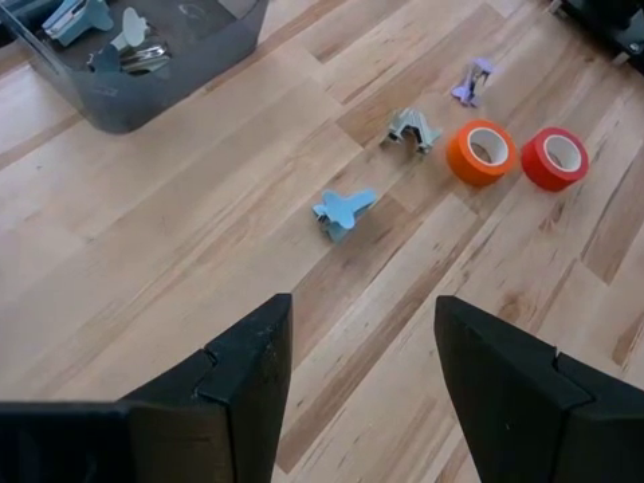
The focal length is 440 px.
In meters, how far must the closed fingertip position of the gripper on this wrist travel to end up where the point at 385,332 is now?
0.255

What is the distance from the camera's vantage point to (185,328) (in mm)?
321

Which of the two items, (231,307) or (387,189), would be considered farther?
(387,189)

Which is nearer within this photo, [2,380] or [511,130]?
[2,380]

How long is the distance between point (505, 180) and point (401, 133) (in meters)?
0.117

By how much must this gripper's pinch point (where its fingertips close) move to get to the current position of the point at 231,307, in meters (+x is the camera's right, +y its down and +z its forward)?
(-0.080, 0.031, 0.224)

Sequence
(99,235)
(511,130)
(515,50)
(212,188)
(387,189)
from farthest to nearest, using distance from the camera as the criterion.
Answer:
(515,50), (511,130), (387,189), (212,188), (99,235)

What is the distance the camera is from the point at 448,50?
0.491 m

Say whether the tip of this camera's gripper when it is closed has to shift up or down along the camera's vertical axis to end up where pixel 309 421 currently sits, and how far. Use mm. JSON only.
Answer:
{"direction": "down", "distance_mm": 113}

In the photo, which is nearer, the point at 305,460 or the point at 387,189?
the point at 305,460

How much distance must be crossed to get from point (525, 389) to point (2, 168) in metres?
0.391

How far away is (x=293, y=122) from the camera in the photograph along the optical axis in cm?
40.7

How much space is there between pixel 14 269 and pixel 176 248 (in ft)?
0.366

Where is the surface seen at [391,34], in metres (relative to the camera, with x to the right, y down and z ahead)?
(0.076, -0.228, 0.478)

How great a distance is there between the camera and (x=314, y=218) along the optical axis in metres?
0.377

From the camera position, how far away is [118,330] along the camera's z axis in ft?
1.017

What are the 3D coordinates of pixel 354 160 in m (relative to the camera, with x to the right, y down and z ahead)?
(0.031, -0.076, 0.408)

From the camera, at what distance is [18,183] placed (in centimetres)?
33.1

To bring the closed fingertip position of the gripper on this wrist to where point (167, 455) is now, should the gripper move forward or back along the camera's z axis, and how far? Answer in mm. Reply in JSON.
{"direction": "back", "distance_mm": 69}

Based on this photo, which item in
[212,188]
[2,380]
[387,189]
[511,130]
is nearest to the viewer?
[2,380]

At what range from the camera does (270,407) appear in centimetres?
8.0

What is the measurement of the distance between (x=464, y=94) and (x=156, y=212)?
340 mm

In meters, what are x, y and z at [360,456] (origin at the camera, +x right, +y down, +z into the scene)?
(0.028, 0.158, 0.317)

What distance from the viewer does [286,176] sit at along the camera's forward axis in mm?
385

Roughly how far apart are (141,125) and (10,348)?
0.196 m

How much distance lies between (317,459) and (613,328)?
1.010 ft

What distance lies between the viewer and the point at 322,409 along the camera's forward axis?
323mm
